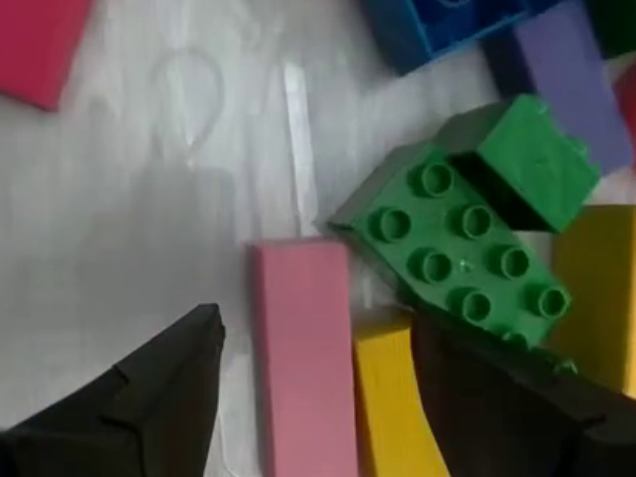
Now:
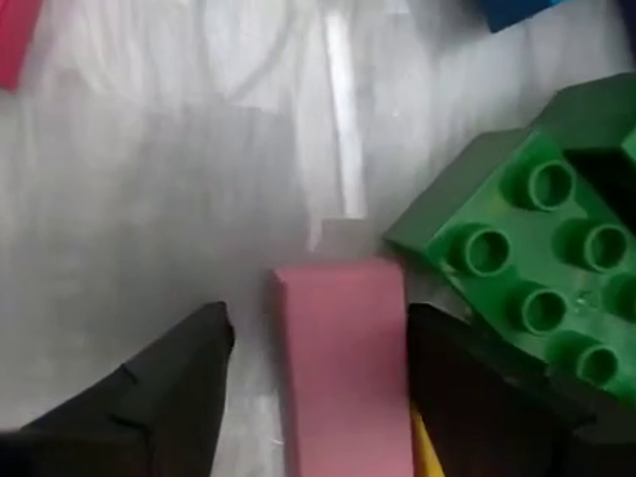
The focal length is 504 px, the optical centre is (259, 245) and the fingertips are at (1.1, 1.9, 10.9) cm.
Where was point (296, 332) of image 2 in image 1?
[269, 289]
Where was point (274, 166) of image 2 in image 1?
[248, 170]
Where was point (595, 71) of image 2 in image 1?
[474, 104]
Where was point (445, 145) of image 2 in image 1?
[372, 155]
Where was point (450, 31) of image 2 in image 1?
[371, 76]
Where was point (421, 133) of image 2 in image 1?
[353, 146]
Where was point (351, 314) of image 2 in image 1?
[307, 271]
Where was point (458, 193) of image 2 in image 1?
[377, 186]
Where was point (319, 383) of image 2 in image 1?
[285, 324]
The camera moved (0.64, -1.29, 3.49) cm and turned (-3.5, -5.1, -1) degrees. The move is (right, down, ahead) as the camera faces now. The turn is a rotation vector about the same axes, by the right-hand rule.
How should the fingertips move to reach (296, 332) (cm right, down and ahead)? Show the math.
In image 1: (269, 289)
Lens distortion: small
Without the rotation = (269, 289) rotated by (3.5, 5.1, 1) degrees = (313, 259)
Shift in y = 259 − 332 = -73 px
Pixels from centre = 259 − 245 = 14 px
Depth = (focal length × move down − pixels from centre × move ahead) ÷ shift = (504 × (-1.29) − 14 × 3.49) ÷ (-73) = (-650.16 − 48.86) ÷ (-73) = -699.02 ÷ (-73) = 9.6 cm
Right of the camera = (x − centre x) × depth ÷ focal length = (296 − 259) × 9.6 ÷ 504 = 0.7 cm
Down from the camera = (y − centre y) × depth ÷ focal length = (332 − 245) × 9.6 ÷ 504 = 1.7 cm
From the fingertips = (right, down, depth) − fingertips = (0.7, 1.7, 9.6) − (1.1, 1.9, 10.9) = (-0.4, -0.2, -1.3) cm
If I closed now, would that point be between the fingertips? yes
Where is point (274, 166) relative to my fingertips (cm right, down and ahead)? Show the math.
In image 1: (248, 170)
Lens distortion: small
Without the rotation = (248, 170) rotated by (3.5, 5.1, 1) degrees = (295, 138)
Shift in y = 138 − 166 = -28 px
Pixels from centre = 138 − 245 = -107 px
Depth = (focal length × move down − pixels from centre × move ahead) ÷ shift = (504 × (-1.29) − (-107) × 3.49) ÷ (-28) = (-650.16 − (-373.43)) ÷ (-28) = -276.73 ÷ (-28) = 9.9 cm
Right of the camera = (x − centre x) × depth ÷ focal length = (274 − 259) × 9.9 ÷ 504 = 0.3 cm
Down from the camera = (y − centre y) × depth ÷ focal length = (166 − 245) × 9.9 ÷ 504 = -1.6 cm
From the fingertips = (right, down, depth) − fingertips = (0.3, -1.6, 9.9) − (1.1, 1.9, 10.9) = (-0.8, -3.5, -1.0) cm
If I closed now, would that point be between the fingertips? no
